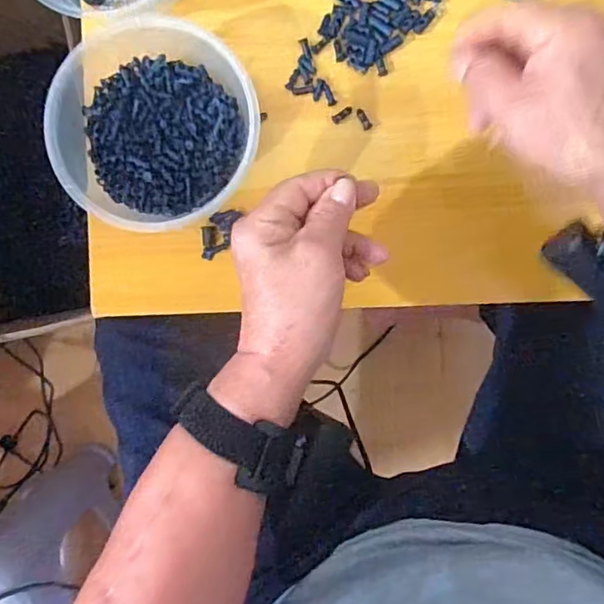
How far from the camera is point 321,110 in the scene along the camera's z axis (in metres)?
0.414

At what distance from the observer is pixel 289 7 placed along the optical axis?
409 mm

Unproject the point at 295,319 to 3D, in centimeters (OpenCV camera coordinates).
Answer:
(-0.3, 0.9, 30.2)

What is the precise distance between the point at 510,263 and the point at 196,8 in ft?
0.979

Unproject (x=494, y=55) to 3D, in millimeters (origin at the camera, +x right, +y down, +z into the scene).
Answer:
(105, -135, 297)

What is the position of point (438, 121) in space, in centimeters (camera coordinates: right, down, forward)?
(10.1, -13.5, 40.5)

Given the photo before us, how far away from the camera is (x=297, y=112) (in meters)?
0.415

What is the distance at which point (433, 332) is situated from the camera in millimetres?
904

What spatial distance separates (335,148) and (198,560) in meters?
0.288

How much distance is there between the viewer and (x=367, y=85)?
0.409 meters

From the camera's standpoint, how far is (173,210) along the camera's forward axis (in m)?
0.405

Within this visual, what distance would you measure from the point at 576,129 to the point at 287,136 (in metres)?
0.211

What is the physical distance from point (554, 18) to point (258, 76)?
216 mm

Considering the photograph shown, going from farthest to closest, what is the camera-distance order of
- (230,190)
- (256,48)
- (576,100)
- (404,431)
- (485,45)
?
(404,431), (256,48), (230,190), (485,45), (576,100)

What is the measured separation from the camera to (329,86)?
411mm

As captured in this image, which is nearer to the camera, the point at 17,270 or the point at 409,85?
the point at 409,85

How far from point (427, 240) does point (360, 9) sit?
17.9 centimetres

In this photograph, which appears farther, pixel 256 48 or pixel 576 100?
pixel 256 48

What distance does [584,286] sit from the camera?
13.80 inches

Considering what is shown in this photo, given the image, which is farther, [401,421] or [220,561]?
[401,421]

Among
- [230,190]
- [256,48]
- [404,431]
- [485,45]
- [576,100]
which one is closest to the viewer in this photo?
[576,100]

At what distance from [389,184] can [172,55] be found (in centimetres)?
18.9

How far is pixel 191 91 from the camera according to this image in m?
0.400
